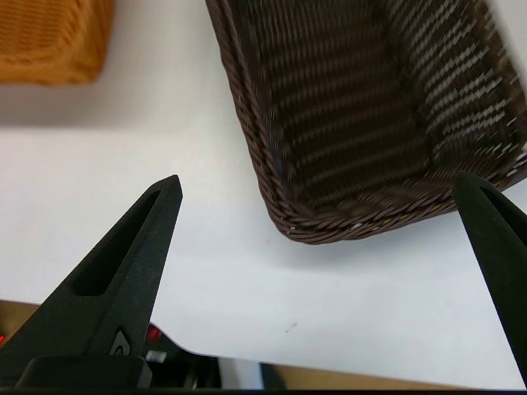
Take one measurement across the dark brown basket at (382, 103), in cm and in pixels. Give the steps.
Real span ~ 20.3 cm
Edges: (243, 130), (507, 57)
Span in pixels = sqrt((507 - 243)**2 + (130 - 57)**2) = 274 px
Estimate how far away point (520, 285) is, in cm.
8.8
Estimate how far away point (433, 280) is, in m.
0.325
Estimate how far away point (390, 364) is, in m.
0.313
